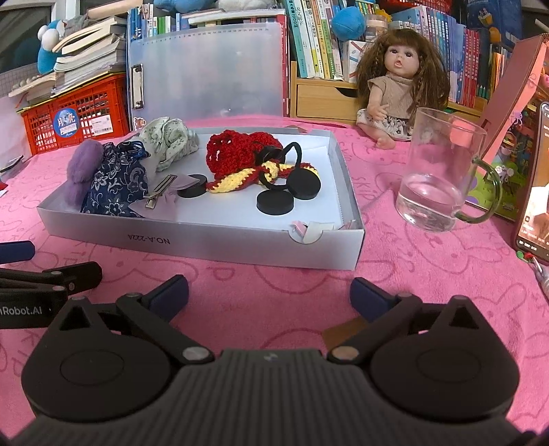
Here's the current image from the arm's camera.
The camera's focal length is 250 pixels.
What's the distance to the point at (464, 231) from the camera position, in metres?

approx. 0.203 metres

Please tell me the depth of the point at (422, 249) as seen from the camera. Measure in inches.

approx. 7.3 inches

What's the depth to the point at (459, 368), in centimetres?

approx. 4.1 centimetres

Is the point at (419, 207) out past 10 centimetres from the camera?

yes

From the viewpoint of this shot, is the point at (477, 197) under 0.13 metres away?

no

